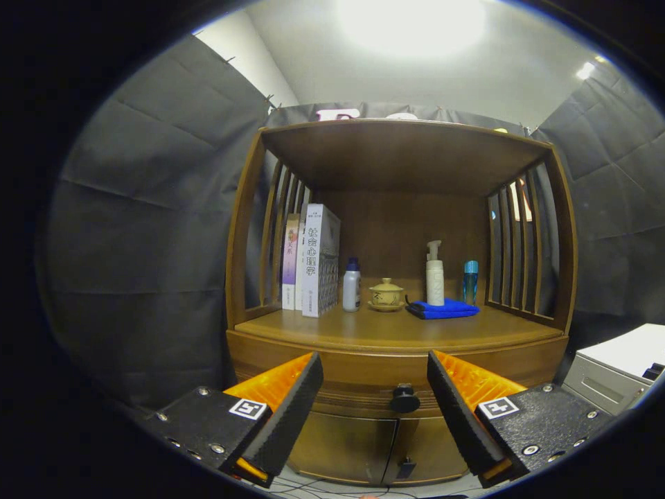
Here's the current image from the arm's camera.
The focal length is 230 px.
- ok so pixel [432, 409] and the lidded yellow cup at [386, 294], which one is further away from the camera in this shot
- The lidded yellow cup at [386, 294]
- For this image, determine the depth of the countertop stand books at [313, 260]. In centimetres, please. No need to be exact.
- 44 centimetres
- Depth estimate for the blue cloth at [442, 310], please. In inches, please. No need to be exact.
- 16 inches
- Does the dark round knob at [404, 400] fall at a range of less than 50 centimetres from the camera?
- Yes
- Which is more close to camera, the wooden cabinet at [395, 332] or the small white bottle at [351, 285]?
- The wooden cabinet
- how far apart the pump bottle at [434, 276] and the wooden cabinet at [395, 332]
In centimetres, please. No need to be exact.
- 23 centimetres
